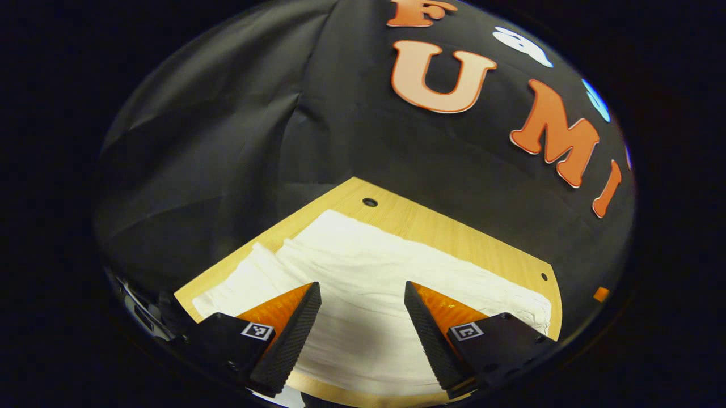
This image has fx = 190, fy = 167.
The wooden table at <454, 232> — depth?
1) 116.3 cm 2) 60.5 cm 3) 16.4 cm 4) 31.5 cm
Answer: 2
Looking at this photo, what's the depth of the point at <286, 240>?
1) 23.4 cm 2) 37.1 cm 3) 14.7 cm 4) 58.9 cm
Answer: 2
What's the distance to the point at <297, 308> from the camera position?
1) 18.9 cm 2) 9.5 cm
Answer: 2
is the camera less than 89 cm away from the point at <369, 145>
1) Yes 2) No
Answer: 1
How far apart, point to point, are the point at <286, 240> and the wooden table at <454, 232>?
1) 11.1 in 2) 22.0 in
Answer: 2
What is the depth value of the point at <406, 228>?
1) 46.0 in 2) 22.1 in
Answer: 2
